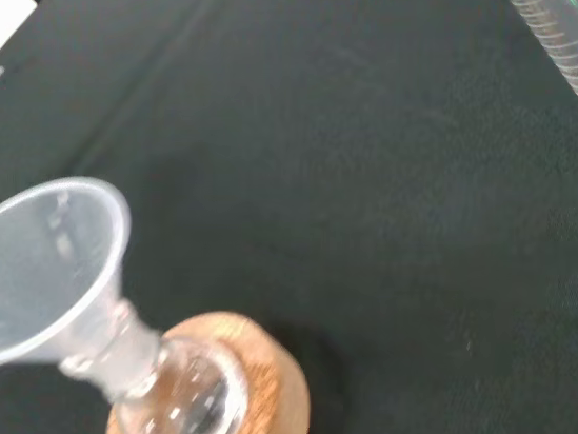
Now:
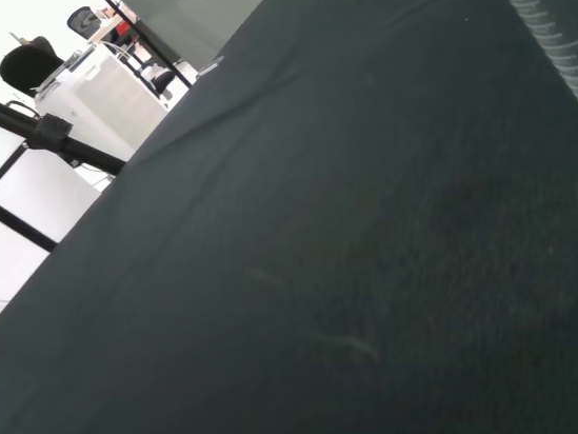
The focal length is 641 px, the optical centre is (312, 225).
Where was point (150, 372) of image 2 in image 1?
[245, 112]
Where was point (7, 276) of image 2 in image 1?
out of view
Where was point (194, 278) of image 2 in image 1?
[270, 45]
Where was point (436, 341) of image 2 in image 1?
[500, 124]
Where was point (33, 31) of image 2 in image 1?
out of view
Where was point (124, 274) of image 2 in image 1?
[181, 25]
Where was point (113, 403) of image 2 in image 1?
[212, 130]
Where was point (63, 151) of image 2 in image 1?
out of view
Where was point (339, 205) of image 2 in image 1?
[414, 13]
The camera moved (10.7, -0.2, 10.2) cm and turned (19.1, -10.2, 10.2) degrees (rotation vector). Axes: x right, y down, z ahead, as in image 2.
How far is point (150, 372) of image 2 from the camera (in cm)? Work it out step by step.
Match in image 1: (245, 112)
Lens distortion: small
Without the rotation = (245, 112) rotated by (-19.1, 10.2, -10.2) degrees = (360, 331)
Shift in x = 360 - 150 = 210 px
Pixels from centre = 360 - 312 = 48 px
Depth = (focal length * move right - pixels from centre * move ahead) / shift = (641 * 10.7 - 48 * 10.2) / 210 = (6858.7 - 489.6) / 210 = 6369.1 / 210 = 30.3 cm
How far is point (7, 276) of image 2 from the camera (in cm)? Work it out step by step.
Match in image 1: out of view, so can't triangulate
Estimated depth ~ 200.9 cm
